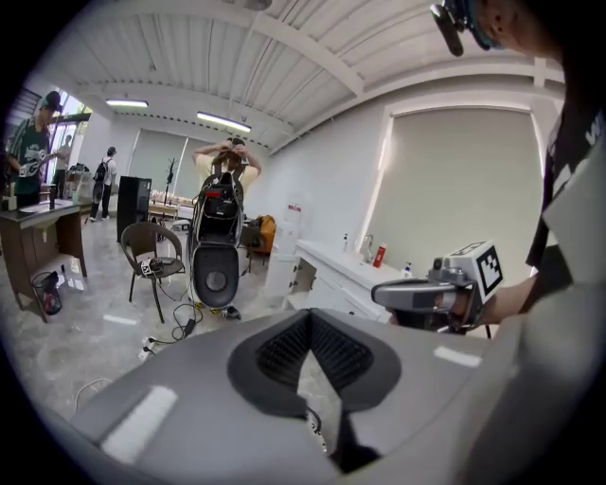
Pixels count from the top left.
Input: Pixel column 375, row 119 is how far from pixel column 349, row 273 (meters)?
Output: about 1.82 metres
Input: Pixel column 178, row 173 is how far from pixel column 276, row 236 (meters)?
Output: about 3.97 metres
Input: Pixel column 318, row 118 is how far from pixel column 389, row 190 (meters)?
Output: about 1.85 metres
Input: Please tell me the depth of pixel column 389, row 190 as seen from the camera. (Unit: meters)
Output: about 1.30 metres
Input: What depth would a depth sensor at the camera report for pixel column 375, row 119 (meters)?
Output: about 1.30 metres
